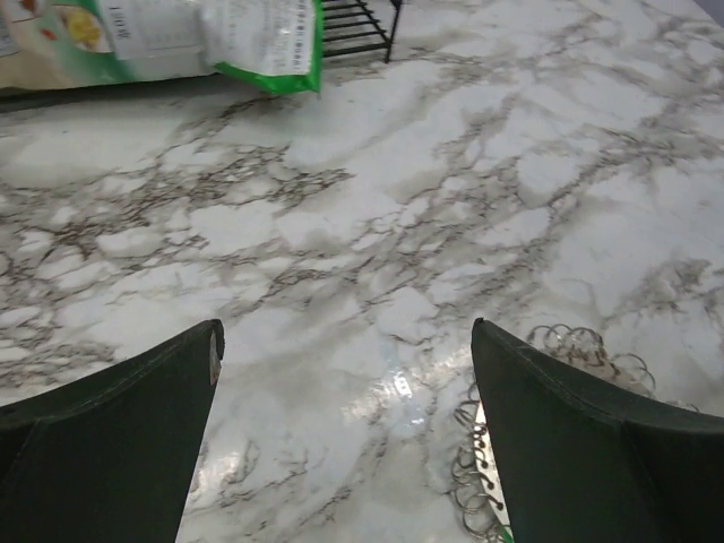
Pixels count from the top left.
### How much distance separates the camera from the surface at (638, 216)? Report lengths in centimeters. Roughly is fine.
38 cm

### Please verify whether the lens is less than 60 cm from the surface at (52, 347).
yes

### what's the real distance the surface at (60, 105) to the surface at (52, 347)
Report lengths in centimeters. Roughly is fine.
19 cm

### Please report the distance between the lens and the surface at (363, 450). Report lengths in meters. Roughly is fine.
0.26 m

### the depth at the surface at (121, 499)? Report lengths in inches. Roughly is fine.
3 in

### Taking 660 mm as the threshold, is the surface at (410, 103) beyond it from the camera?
no

